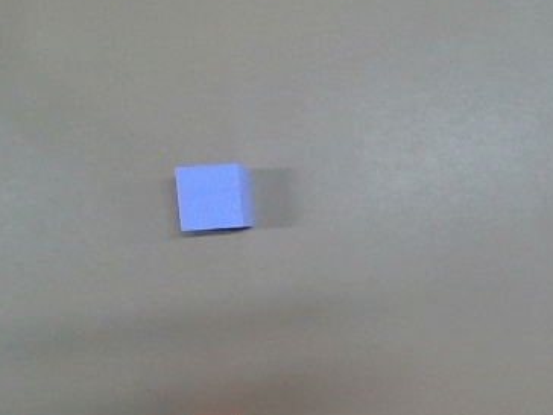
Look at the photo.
Judging by the image, how wide do you think the blue block at pixel (211, 192) is? Answer: The width of the blue block at pixel (211, 192) is 6.6 cm.
Work out how far the blue block at pixel (211, 192) is from the camera's viewpoint. Answer: The z-distance from the camera to the blue block at pixel (211, 192) is 55.0 cm.
